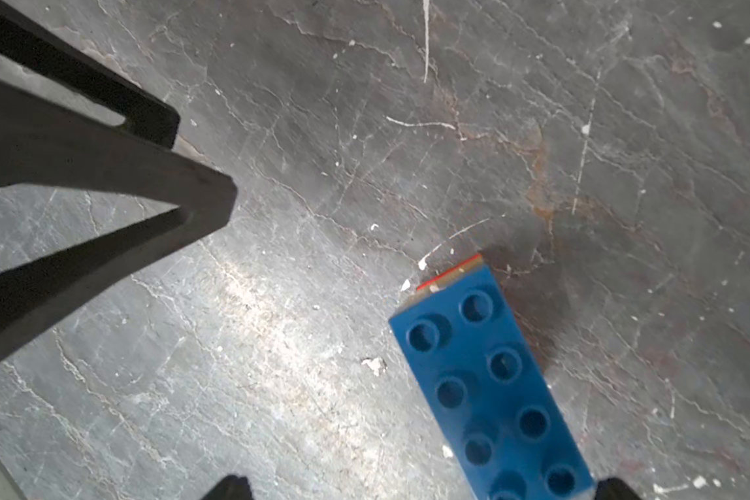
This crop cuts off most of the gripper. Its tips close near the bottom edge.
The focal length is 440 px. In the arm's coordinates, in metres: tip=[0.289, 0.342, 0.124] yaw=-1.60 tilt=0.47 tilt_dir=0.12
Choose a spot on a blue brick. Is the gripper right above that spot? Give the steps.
Blue brick: at (461, 340)
Going straight down, the gripper lands at: (439, 443)
Offset right in the image ≈ 0.005 m
Offset up in the image ≈ 0.027 m
Image right, in the arm's axes = (cos(yaw), sin(yaw)) = (cos(-1.60), sin(-1.60)) = (-0.029, -1.000)
Image up, in the arm's axes = (-sin(yaw), cos(yaw)) = (1.000, -0.029)
Move = offset right × image right + offset up × image up = 0.005 × (-0.029, -1.000) + 0.027 × (1.000, -0.029) = (0.027, -0.006) m
New position = tip + move = (0.289, 0.342) + (0.027, -0.006) = (0.316, 0.336) m
Distance to move = √(0.027² + (-0.006)²) = 0.028 m
Lined up (within 0.02 m)? 0.028 ≥ 0.02, so no
